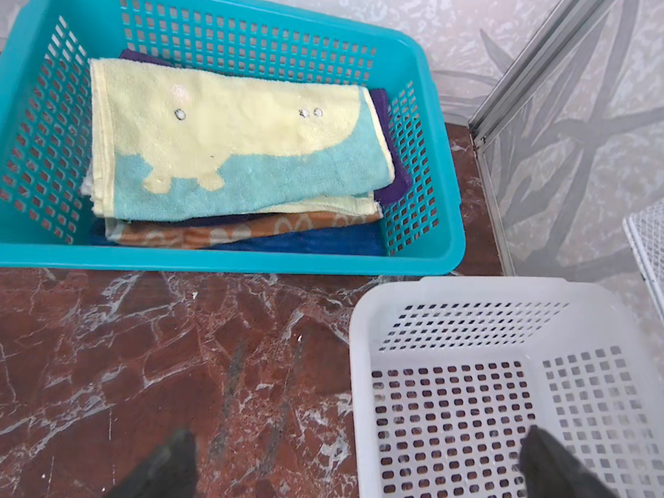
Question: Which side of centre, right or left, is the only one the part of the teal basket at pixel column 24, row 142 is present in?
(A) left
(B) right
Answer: A

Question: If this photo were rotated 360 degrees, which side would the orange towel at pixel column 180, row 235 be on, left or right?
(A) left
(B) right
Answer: A

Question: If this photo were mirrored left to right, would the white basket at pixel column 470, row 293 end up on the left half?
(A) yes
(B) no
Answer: A

